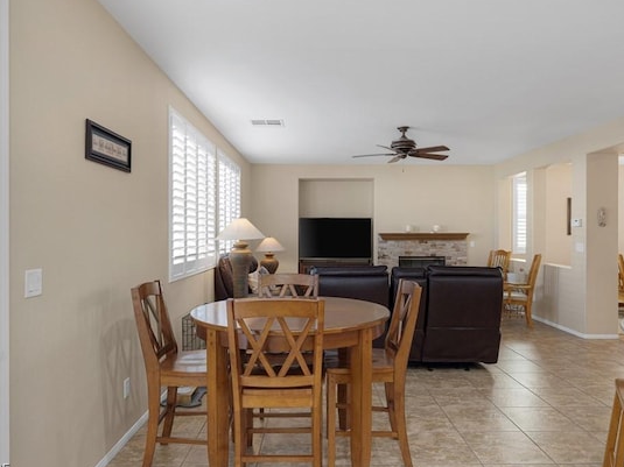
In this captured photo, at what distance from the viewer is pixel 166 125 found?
378cm

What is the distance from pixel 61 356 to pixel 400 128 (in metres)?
4.55

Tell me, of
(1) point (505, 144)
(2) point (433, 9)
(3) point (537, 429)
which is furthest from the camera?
(1) point (505, 144)

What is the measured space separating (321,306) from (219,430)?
91 cm

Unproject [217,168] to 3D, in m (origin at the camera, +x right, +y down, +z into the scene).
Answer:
(-1.21, -0.84, 5.84)

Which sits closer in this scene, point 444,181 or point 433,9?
point 433,9

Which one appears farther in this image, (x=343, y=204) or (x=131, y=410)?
(x=343, y=204)

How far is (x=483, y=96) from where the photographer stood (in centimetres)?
435

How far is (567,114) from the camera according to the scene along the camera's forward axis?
5.01 meters

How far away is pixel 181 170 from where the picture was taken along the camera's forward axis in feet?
13.8

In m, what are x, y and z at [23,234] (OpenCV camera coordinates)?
(-1.23, 0.01, 1.95)

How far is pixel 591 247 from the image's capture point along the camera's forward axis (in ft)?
19.0

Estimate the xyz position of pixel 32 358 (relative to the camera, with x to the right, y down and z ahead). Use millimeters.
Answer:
(-1222, 545, 1999)

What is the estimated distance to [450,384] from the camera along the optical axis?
416 centimetres

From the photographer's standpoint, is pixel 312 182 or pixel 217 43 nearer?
pixel 217 43

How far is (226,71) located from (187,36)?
0.68m

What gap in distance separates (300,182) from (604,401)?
6244 millimetres

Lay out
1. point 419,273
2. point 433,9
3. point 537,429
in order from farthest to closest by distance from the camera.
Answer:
1. point 419,273
2. point 537,429
3. point 433,9

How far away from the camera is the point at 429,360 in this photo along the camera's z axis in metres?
4.55

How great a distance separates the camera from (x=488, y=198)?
28.5 ft

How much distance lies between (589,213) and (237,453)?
214 inches

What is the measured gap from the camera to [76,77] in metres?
2.36

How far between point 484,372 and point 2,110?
4.43 meters
